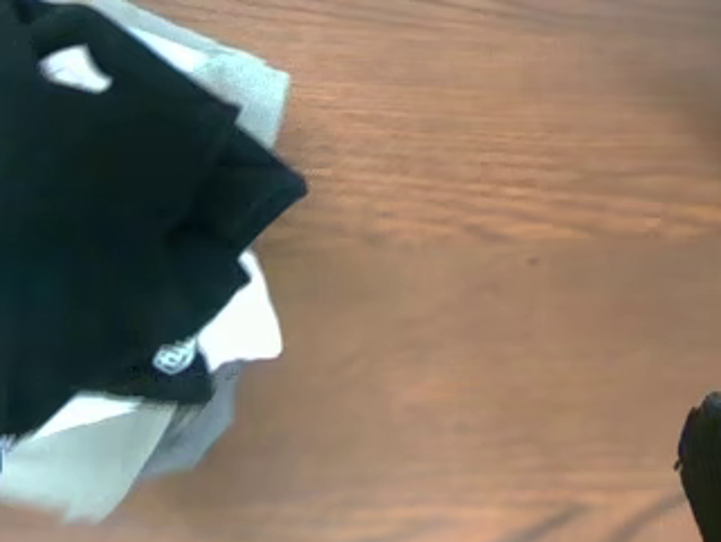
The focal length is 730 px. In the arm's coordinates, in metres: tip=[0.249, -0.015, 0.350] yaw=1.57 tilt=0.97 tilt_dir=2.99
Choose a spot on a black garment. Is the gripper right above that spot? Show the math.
Black garment: at (10, 217)
Going straight down, the gripper lands at: (204, 540)
Gap right in the image ≈ -0.103 m
Gap up in the image ≈ 0.122 m
Image right, in the arm's axes = (cos(yaw), sin(yaw)) = (cos(1.57), sin(1.57)) = (0.001, 1.000)
Image up, in the arm's axes = (-sin(yaw), cos(yaw)) = (-1.000, 0.001)
Move = gap right × image right + gap up × image up = -0.103 × (0.001, 1.000) + 0.122 × (-1.000, 0.001) = (-0.122, -0.103) m
Target = tip + move = (0.249, -0.015) + (-0.122, -0.103) = (0.127, -0.118) m
Distance to move = √((-0.122)² + (-0.103)²) = 0.160 m
Lined up (within 0.02 m)? 0.160 ≥ 0.02, so no
